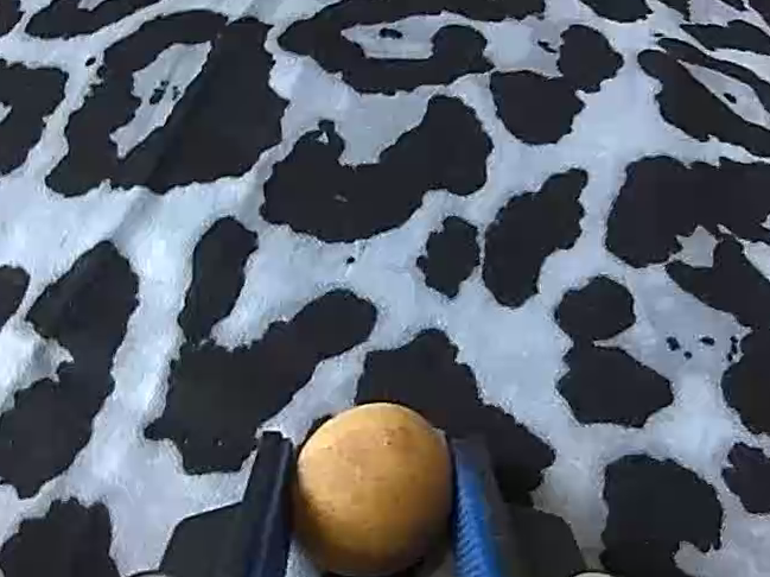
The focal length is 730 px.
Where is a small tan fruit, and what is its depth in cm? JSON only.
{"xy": [375, 468], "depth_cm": 11.0}
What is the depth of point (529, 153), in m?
0.169
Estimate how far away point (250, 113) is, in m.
0.187
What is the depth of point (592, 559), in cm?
11.4
